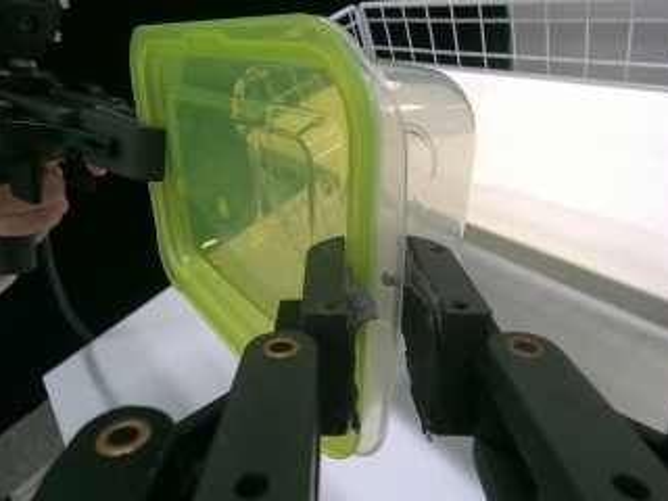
Is pixel (301, 358) more distant from the camera than 1 inch? Reply YES or NO. YES
Between pixel (301, 358) and pixel (13, 479), how far is it in inches? Reply in plain English. The 3D distance between pixel (13, 479) and pixel (301, 358) comes to 64.3 inches.
whats closer to the camera pixel (13, 479) or pixel (579, 408)
Reply in plain English. Checking pixel (13, 479) against pixel (579, 408), the one with less depth is pixel (579, 408).
Would pixel (209, 351) be more than 10 inches from the camera in this shot? Reply YES or NO. YES
whats closer to the camera pixel (170, 339) or pixel (80, 65)
Reply in plain English. Of pixel (80, 65) and pixel (170, 339), the one nearer the lens is pixel (170, 339).
Please report the distance between the lens and pixel (554, 278). Report lengths in inches. Reply in plain English. The distance from the camera to pixel (554, 278) is 16.4 inches.
